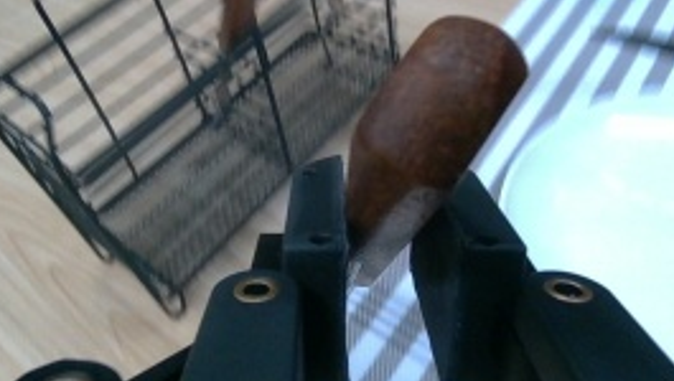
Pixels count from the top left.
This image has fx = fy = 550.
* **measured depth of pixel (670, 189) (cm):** 29.5
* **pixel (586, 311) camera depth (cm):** 6.8
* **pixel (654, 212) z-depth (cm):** 28.9
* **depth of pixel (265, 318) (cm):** 6.6
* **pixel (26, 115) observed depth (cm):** 42.9
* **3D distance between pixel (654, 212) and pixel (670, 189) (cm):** 1.8
